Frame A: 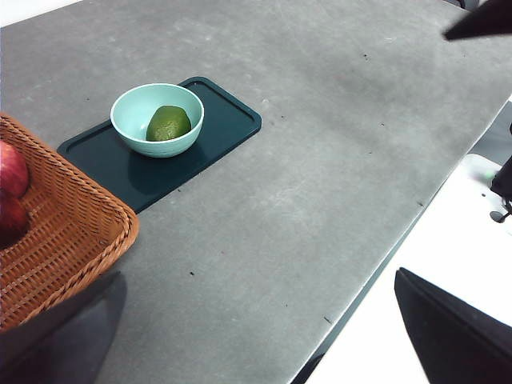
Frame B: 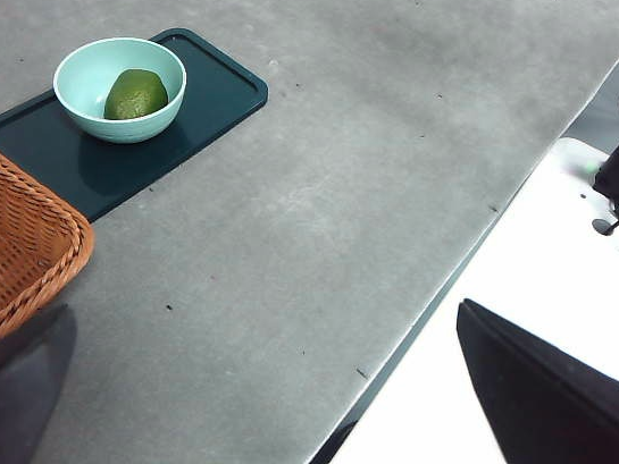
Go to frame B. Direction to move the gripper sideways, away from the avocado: right.
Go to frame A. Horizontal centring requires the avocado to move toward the right.
